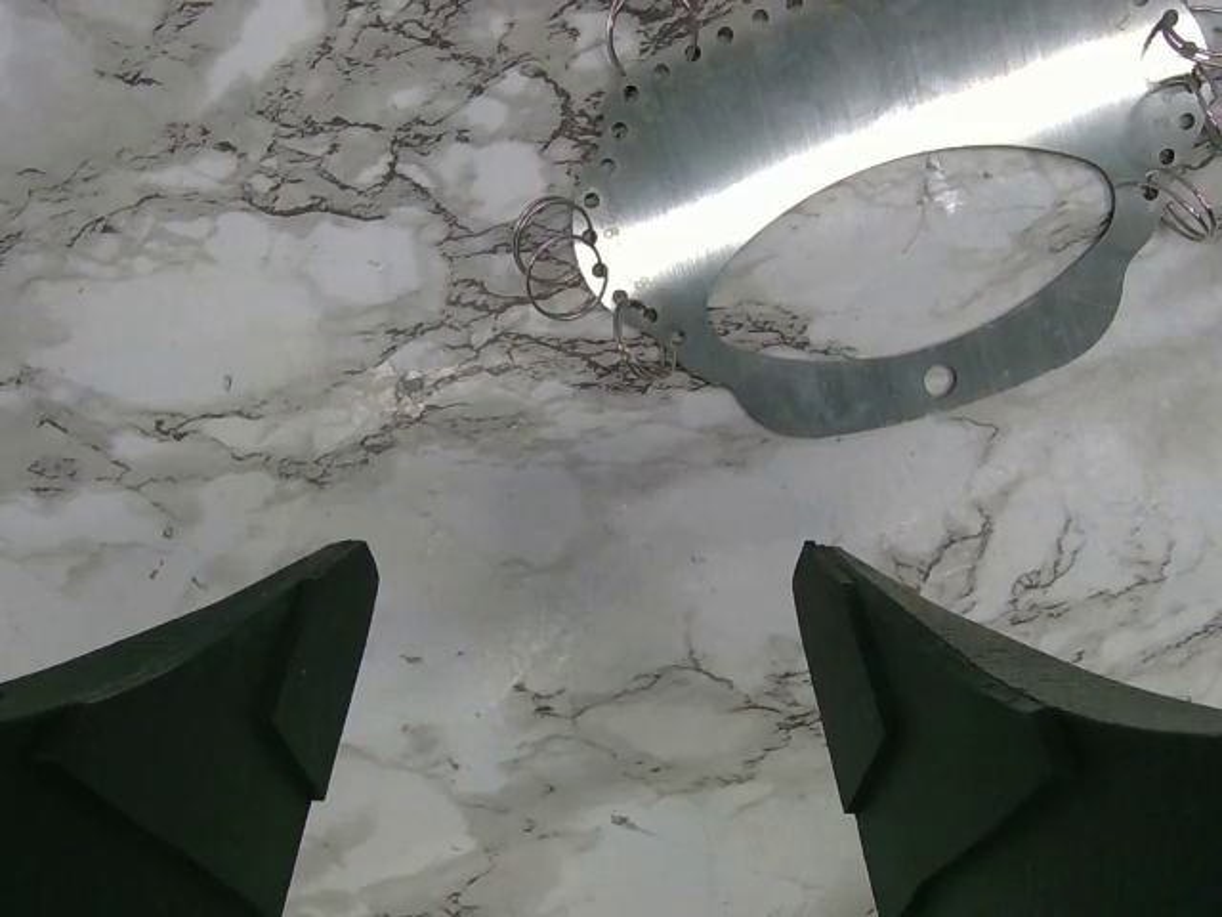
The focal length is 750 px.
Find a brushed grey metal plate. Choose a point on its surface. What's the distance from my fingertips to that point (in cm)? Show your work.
Where the fingertips would meet: at (583, 562), depth ≈ 14.9 cm
Brushed grey metal plate: at (799, 100), depth ≈ 20.0 cm
Forward = object depth - fingertip depth = 20.0 - 14.9 = 5.1 cm
Right of the fingertips ≈ 5.6 cm
Down from the fingertips ≈ -11.8 cm
Total distance = √(forward² + right² + down²) = √(5.1² + 5.6² + (-11.8)²) = 14.0 cm
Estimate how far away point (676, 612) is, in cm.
22.2
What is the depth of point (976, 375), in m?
0.212
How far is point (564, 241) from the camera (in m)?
0.206
